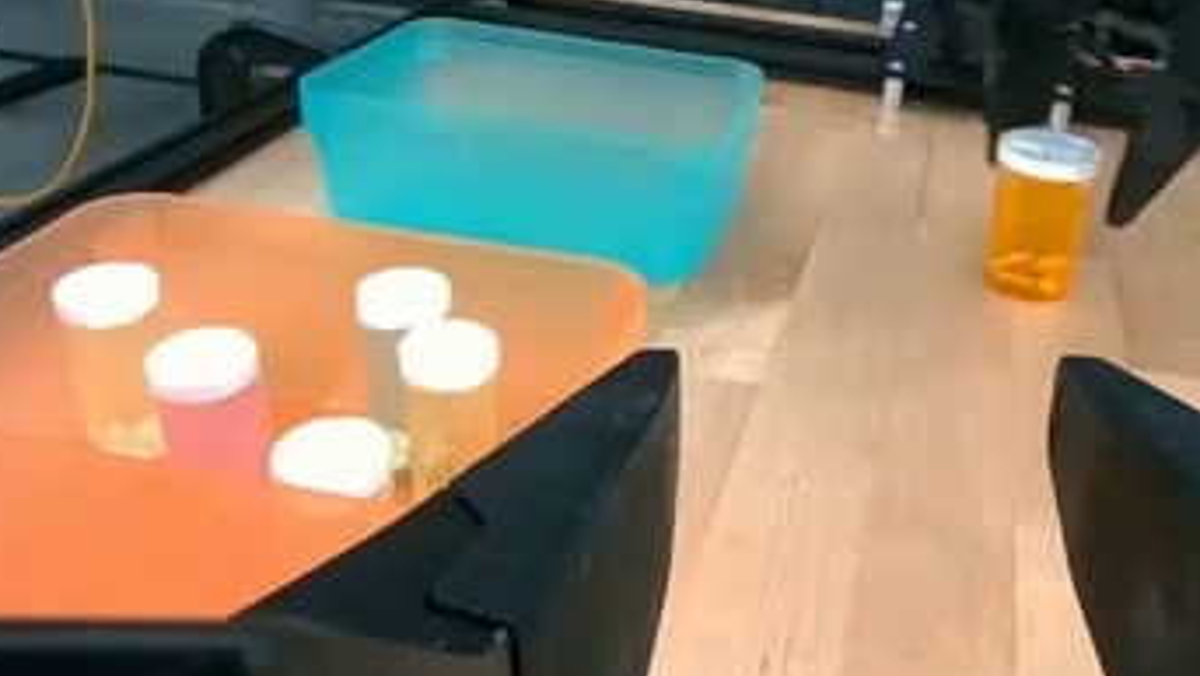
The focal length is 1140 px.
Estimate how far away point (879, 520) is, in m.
0.356
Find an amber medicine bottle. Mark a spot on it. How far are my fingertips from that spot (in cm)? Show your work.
Where the fingertips would meet: at (874, 413), depth ≈ 11.0 cm
Amber medicine bottle: at (1040, 215), depth ≈ 48.4 cm
Ahead = object depth − fingertip depth = 48.4 − 11.0 = 37.4 cm
Right of the fingertips ≈ 10.6 cm
Down from the fingertips ≈ -1.9 cm
Distance = √(ahead² + right² + down²) = √(37.4² + 10.6² + (-1.9)²) = 38.9 cm
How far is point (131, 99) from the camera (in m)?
3.051
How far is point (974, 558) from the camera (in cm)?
34.3
